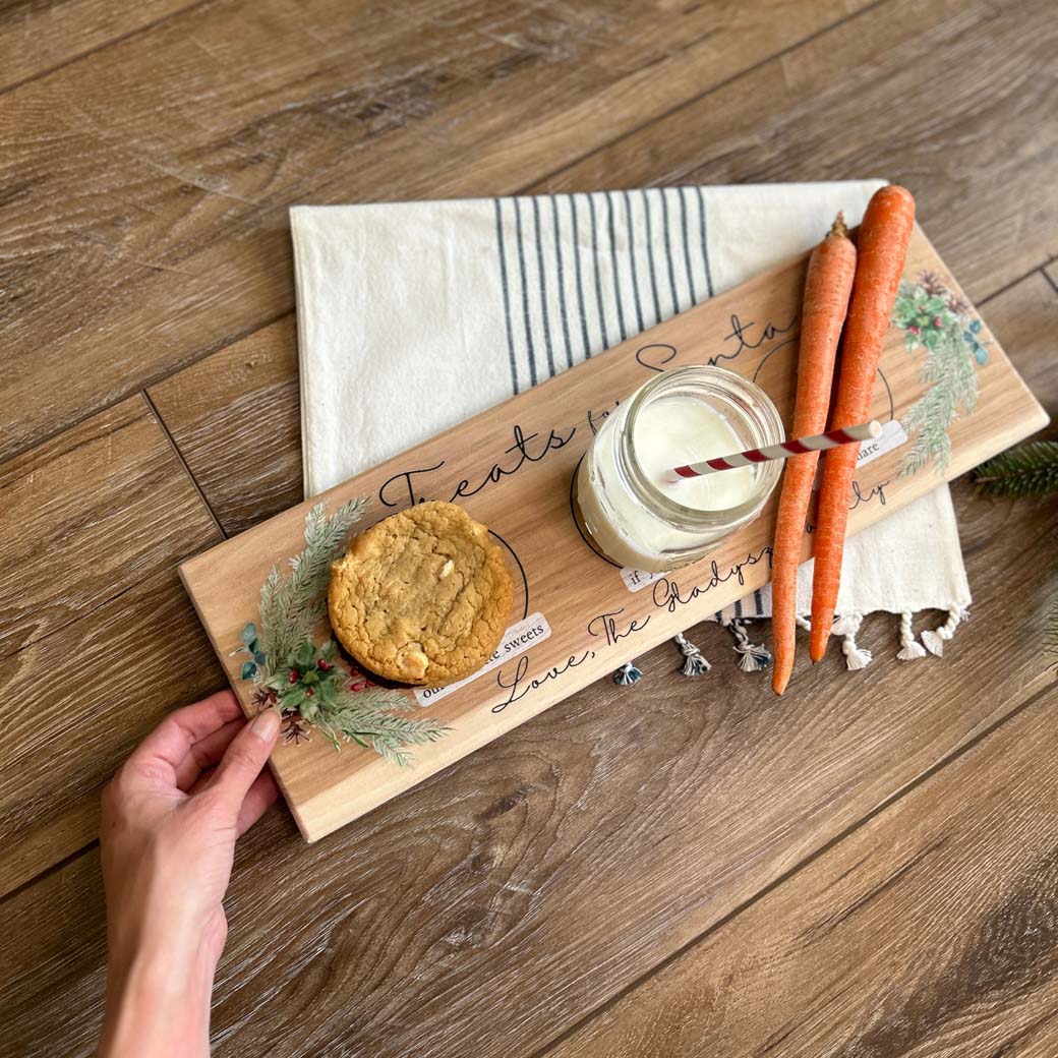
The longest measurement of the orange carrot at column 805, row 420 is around 26.7 cm.
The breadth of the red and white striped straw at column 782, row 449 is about 0.7 cm.
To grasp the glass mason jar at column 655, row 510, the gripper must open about 8.6 cm.
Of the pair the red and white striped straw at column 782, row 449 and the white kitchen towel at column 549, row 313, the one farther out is the white kitchen towel.
